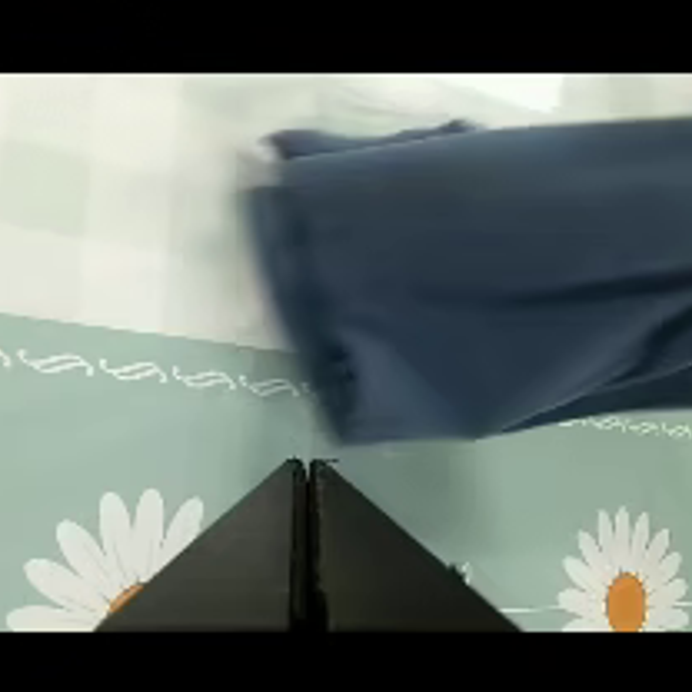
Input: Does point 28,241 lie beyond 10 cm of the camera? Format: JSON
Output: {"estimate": true}
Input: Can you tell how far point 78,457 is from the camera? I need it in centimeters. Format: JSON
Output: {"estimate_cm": 34.0}
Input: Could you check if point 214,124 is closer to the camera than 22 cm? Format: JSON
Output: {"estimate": false}
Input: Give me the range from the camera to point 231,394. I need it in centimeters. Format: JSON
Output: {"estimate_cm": 38.3}
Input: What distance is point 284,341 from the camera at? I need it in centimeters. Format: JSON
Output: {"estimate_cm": 40.2}
